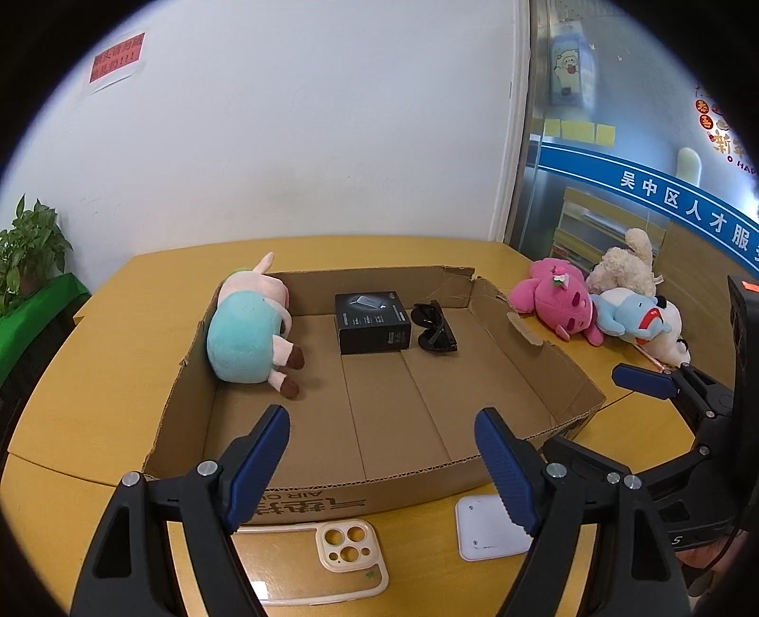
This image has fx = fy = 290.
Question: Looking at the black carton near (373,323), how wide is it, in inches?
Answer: 3.9

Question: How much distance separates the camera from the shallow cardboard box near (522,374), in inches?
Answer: 15.6

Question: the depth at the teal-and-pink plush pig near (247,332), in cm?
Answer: 28.8

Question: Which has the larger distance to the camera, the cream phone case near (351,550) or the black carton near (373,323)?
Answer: black carton

